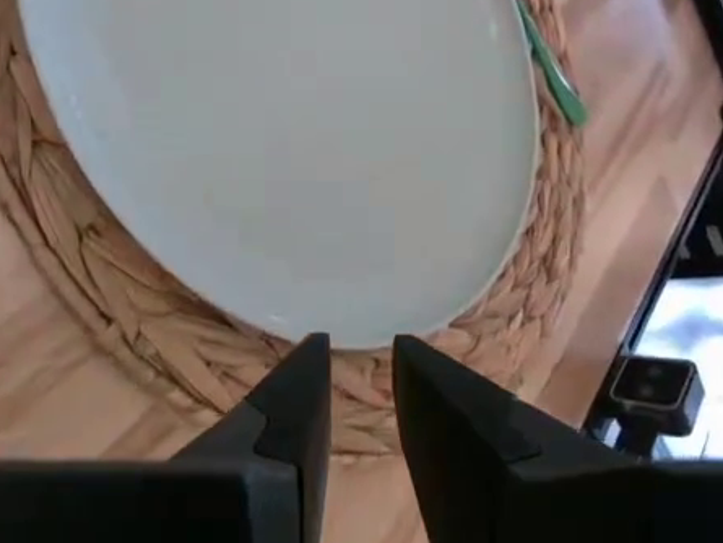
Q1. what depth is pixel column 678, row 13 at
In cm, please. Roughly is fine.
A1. 55

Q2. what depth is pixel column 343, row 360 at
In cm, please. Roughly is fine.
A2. 25

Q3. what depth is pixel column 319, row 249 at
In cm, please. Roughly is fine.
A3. 23

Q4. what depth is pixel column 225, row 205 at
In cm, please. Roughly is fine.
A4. 21

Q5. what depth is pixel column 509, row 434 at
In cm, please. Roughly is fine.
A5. 7

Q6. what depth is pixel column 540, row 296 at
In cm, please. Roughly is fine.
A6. 35

